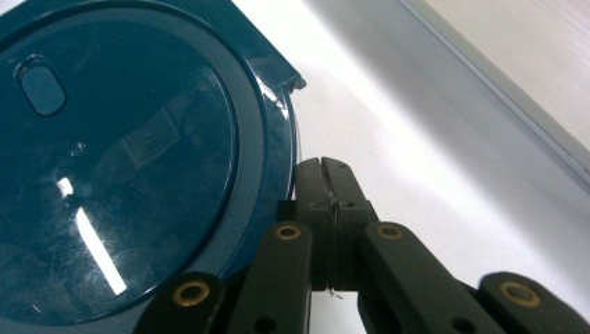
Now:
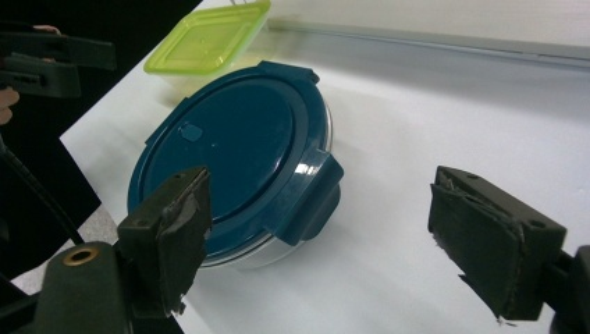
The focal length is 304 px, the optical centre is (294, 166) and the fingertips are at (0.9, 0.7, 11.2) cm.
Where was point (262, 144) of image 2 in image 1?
[162, 200]
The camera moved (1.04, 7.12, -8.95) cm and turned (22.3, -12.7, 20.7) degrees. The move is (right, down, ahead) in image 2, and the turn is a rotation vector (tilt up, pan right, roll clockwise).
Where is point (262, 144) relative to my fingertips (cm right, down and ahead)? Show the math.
In image 1: (162, 200)
Lens distortion: small
Corrected for the turn = (162, 200) rotated by (-22.3, 12.7, -20.7) degrees = (266, 362)
Disparity in y = 362 - 144 = 218 px
Pixels from centre = 362 - 166 = 196 px
Depth = (focal length × move down - pixels from centre × move ahead) / disparity = (304 × 7.12 - 196 × (-8.95)) / 218 = (2164.48 - (-1754.2)) / 218 = 3918.68 / 218 = 18.0 cm
Right of the camera = (x - centre x) × depth / focal length = (262 - 294) × 18.0 / 304 = -1.9 cm
Down from the camera = (y - centre y) × depth / focal length = (144 - 166) × 18.0 / 304 = -1.3 cm
From the fingertips = (right, down, depth) - fingertips = (-1.9, -1.3, 18.0) - (0.9, 0.7, 11.2) = (-2.8, -2.0, 6.8) cm
Would closing now pinch that exact spot? no
